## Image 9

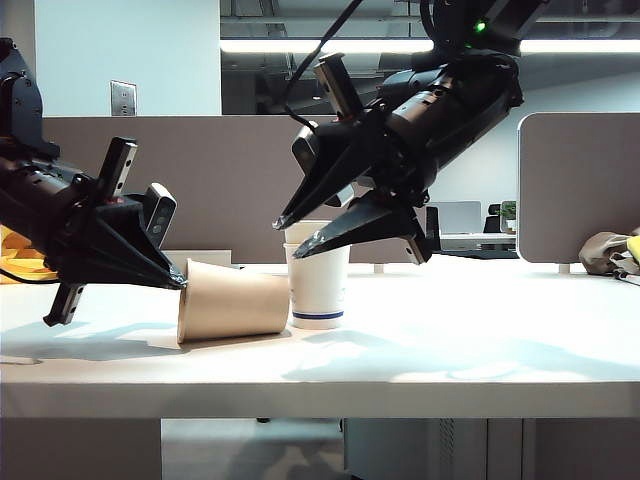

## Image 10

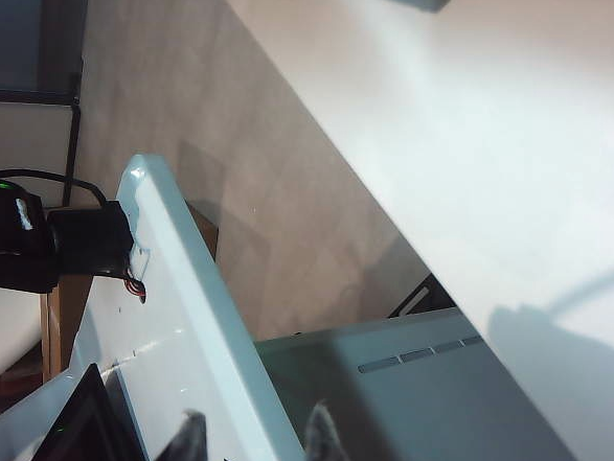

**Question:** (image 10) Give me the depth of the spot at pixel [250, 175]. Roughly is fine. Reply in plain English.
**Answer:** 1.6 metres from the camera.

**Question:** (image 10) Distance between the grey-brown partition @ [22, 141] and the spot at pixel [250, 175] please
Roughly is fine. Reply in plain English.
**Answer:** I get 2.2 metres.

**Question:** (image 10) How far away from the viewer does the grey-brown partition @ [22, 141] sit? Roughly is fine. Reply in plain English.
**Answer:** Close to 3.0 metres.

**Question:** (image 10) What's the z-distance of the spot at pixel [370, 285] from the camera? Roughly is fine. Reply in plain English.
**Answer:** Maybe 1.2 metres.

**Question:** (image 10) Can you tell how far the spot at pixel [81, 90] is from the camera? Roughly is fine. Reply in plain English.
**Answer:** About 3.1 metres from the camera.

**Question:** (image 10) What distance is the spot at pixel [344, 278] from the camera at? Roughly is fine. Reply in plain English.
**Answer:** It's roughly 1.3 metres from the lens.

